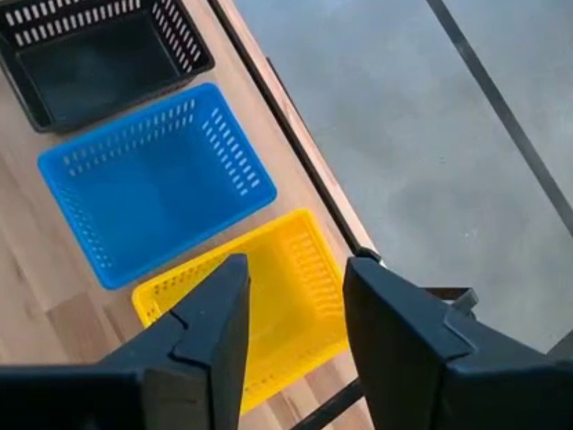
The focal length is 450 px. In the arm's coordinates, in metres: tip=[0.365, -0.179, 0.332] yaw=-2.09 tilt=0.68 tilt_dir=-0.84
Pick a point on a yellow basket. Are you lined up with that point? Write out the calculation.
Yellow basket: pixel (283, 284)
Spot straight below the gripper: (178, 310)
Gap right in the image ≈ 0.097 m
Gap up in the image ≈ 0.024 m
Image right, in the arm's axes = (cos(yaw), sin(yaw)) = (cos(-2.09), sin(-2.09)) = (-0.496, -0.868)
Image up, in the arm's axes = (-sin(yaw), cos(yaw)) = (0.868, -0.496)
Move = gap right × image right + gap up × image up = 0.097 × (-0.496, -0.868) + 0.024 × (0.868, -0.496) = (-0.027, -0.096) m
Goal = tip + move = (0.365, -0.179) + (-0.027, -0.096) = (0.338, -0.275) m
Length of the move = √((-0.027)² + (-0.096)²) = 0.100 m
Lined up (within 0.02 m)? 0.100 ≥ 0.02, so no
